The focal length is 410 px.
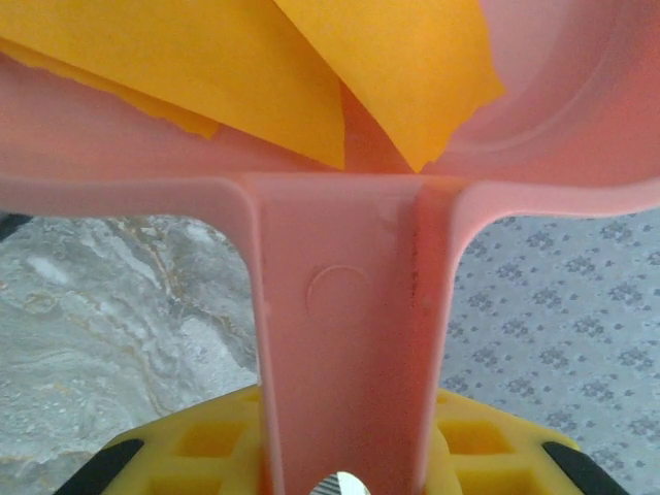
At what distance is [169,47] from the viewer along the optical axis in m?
0.075

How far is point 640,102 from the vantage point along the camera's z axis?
0.240 ft

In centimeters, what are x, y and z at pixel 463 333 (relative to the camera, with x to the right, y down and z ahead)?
(27.5, 18.3, 86.4)

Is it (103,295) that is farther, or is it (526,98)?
(103,295)

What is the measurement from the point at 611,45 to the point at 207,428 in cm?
10.5

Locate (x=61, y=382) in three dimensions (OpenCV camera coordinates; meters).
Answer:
(-0.218, 0.107, 0.319)

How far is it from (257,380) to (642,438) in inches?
25.95

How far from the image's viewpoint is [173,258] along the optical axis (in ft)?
1.383

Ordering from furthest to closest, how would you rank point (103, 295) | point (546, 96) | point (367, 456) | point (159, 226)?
point (159, 226) → point (103, 295) → point (546, 96) → point (367, 456)

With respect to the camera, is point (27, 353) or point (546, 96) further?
point (27, 353)

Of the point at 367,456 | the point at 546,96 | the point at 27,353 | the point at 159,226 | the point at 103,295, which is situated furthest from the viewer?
the point at 159,226

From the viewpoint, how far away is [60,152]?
67mm

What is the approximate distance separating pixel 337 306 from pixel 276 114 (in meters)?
0.043

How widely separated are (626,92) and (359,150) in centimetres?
5.1

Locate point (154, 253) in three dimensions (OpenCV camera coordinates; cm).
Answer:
(-18.0, 0.5, 40.2)

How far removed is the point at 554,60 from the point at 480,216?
55mm

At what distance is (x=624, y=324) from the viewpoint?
0.713 metres

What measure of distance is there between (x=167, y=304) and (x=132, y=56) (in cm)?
37.1

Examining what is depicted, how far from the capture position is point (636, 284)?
2.338ft

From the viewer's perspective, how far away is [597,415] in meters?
0.714

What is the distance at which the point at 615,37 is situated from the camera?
80mm

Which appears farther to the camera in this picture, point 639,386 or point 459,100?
point 639,386

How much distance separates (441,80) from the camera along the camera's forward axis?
0.269ft
